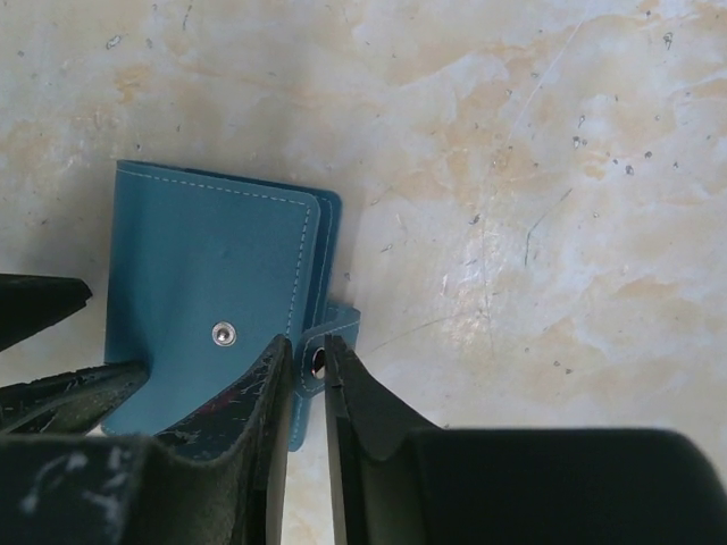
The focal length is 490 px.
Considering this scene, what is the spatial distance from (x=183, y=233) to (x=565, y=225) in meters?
0.133

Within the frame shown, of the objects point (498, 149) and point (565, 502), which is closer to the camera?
point (565, 502)

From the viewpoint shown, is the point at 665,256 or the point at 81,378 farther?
the point at 665,256

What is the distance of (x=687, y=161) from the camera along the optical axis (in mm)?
177

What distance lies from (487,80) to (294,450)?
0.156m

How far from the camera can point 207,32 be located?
166mm

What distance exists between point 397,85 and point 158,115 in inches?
3.36

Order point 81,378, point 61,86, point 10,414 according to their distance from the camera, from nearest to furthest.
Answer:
point 10,414 → point 81,378 → point 61,86

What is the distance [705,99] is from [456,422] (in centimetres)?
14.3

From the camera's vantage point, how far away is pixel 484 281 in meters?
0.185

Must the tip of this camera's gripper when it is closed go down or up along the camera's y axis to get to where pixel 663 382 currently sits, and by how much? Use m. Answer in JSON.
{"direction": "down", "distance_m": 0.020}

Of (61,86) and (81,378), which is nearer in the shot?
(81,378)

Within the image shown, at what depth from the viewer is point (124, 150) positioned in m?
0.173

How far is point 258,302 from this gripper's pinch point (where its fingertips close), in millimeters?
25

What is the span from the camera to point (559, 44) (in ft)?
0.553

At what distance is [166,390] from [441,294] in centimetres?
10.6

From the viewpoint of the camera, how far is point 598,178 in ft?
0.583

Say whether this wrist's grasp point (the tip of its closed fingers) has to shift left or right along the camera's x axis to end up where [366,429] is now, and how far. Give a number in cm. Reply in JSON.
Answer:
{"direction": "right", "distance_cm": 1.7}

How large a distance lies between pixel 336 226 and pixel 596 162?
0.093m

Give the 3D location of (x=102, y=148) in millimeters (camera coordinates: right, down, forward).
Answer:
(-96, -46, 173)

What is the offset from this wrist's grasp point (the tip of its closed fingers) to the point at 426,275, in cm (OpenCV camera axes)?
(3.9, -2.0, 3.6)

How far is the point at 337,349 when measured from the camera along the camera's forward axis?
0.129 metres

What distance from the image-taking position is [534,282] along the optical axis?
18.5 cm

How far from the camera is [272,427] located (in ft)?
0.321

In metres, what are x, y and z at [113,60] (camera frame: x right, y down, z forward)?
(-0.089, -0.075, 0.167)

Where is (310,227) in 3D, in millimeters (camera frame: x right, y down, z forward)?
(-17, -14, 153)

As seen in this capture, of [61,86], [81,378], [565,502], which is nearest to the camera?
[565,502]
